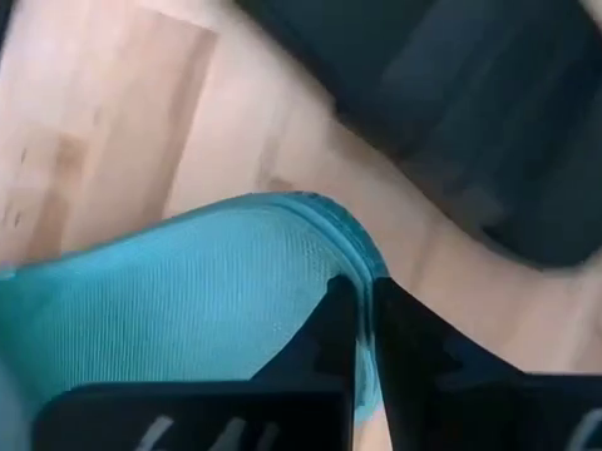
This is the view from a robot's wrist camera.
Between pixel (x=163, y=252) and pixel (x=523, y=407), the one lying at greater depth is pixel (x=163, y=252).
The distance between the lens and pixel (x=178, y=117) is 200 mm.
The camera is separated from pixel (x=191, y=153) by 201 mm.
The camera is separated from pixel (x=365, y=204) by 199 mm.
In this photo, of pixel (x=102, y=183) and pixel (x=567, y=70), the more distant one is pixel (x=102, y=183).
